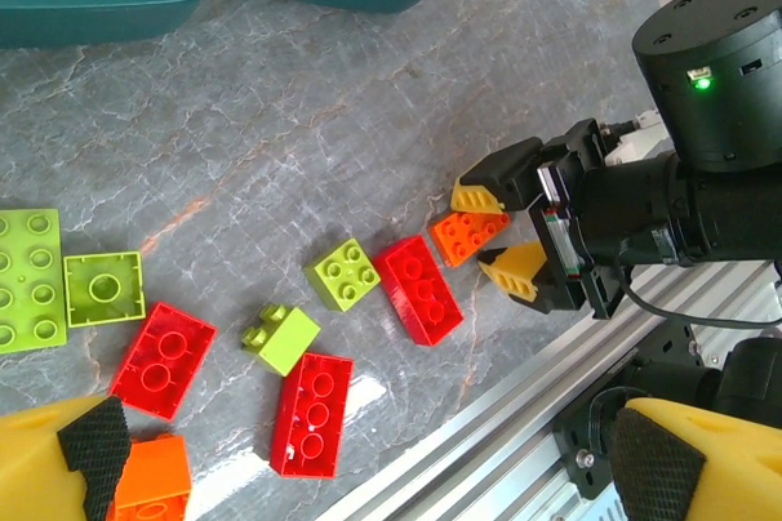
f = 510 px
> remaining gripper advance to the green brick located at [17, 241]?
13.0 centimetres
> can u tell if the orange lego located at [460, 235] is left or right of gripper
Right
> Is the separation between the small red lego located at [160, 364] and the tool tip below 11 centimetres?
No
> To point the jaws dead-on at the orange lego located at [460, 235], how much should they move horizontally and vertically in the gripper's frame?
Right 6.2 centimetres, down 8.2 centimetres
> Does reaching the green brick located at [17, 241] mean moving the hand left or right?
Left
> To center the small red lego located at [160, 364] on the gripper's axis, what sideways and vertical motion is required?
Left 9.8 centimetres, down 8.7 centimetres
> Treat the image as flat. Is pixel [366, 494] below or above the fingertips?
Below
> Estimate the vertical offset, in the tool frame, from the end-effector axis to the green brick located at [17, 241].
Down 3.0 centimetres
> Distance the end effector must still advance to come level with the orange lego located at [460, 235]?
24.8 centimetres
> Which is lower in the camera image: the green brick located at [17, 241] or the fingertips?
The fingertips
